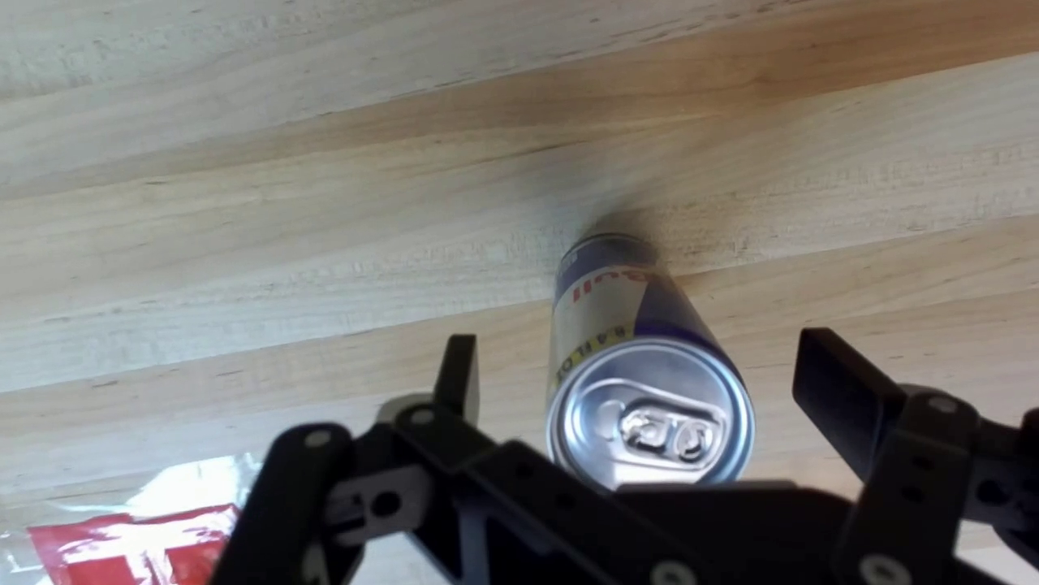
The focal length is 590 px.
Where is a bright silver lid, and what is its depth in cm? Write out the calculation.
Pixel: (651, 415)
Opposite edges: (548, 419), (750, 405)
Size in the image = √((750 − 548)² + (419 − 405)²) = 202 px
Actual size ≈ 5.0 cm
Depth = focal length × actual size ÷ size in the image = 590 × 5.0 ÷ 202 = 14.6 cm
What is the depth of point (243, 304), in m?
0.291
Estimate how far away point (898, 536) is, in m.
0.074
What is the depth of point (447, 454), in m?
0.100
